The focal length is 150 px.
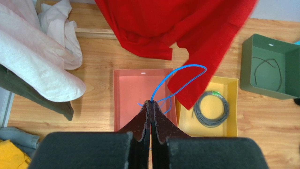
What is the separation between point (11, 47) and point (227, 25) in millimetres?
243

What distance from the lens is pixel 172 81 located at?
0.342 meters

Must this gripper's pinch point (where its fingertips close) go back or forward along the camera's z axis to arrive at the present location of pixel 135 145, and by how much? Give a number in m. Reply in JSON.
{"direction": "back", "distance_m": 0.109}

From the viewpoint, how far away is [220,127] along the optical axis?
51.0 centimetres

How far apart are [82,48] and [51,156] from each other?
1.858 feet

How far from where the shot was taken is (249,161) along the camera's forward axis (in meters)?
0.029

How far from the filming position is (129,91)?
510 millimetres

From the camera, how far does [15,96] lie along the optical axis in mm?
471

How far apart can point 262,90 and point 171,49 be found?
1.097 feet

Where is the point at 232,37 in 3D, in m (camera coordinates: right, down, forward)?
(0.094, -0.056, 0.175)

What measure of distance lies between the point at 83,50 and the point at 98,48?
0.166 ft

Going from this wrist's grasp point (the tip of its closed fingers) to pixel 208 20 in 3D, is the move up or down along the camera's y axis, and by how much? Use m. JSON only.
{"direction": "up", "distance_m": 0.106}

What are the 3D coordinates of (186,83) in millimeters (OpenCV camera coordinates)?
(66, -4, 297)

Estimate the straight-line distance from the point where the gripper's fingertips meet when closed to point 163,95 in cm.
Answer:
37.1

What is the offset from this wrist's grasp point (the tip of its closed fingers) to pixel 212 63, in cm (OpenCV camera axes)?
(8.8, -5.1, 6.9)

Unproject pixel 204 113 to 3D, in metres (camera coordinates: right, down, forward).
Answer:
(0.178, 0.092, 0.516)

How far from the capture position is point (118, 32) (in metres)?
0.474

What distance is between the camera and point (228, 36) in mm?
176

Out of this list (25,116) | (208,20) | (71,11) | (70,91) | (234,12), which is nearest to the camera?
(234,12)

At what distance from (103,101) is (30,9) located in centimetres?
32.9

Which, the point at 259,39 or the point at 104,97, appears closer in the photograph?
the point at 104,97

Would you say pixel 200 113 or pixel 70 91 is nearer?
pixel 70 91

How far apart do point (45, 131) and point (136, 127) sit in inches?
19.80

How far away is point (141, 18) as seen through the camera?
358mm

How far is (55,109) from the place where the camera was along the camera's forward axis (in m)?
0.358

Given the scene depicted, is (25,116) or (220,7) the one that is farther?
(25,116)

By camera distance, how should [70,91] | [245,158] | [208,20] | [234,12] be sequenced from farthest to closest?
[70,91] → [208,20] → [234,12] → [245,158]
